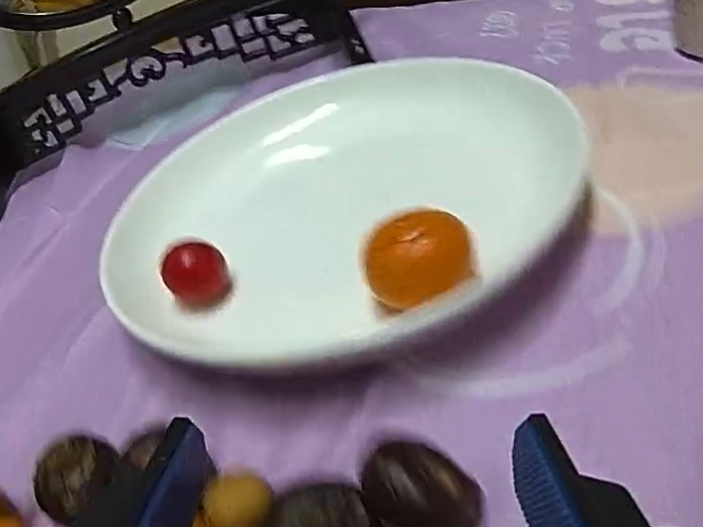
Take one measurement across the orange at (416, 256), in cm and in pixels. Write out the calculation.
Actual span ≈ 4.4 cm
Endpoints: (365, 282), (467, 231)
Apparent span = √((467 - 365)² + (282 - 231)²) = 114 px
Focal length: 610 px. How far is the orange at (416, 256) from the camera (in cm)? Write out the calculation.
Distance from the camera = focal length × actual span / apparent span = 610 × 4.4 / 114 = 23.5 cm
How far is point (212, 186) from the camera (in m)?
0.375
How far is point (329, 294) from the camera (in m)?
0.277
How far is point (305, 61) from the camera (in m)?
0.542
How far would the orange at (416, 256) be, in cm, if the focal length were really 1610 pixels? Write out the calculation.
Distance from the camera = focal length × actual span / apparent span = 1610 × 4.4 / 114 = 62.1 cm
